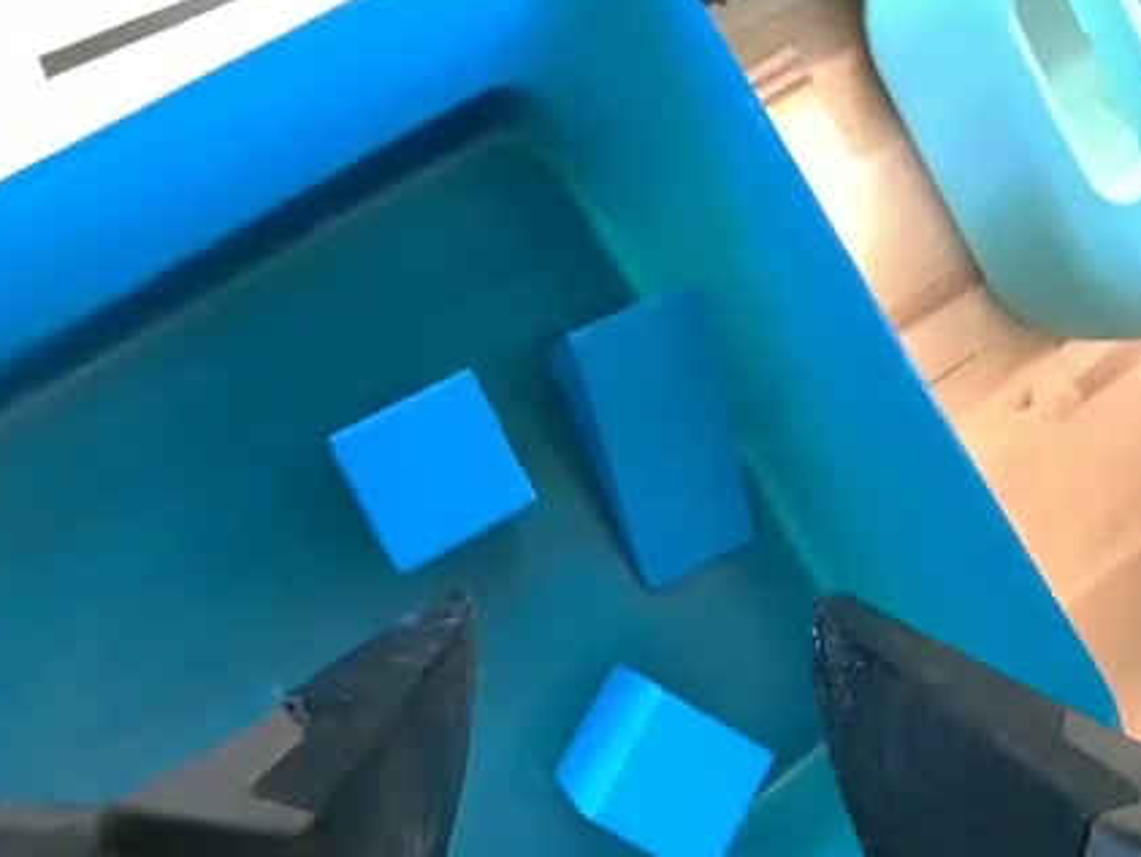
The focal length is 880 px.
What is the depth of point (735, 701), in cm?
21.3
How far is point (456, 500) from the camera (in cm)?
16.8
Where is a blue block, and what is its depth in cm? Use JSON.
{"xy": [662, 774], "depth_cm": 17.6}
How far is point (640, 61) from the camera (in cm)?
16.2
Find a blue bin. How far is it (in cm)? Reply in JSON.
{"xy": [47, 557], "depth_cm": 17.7}
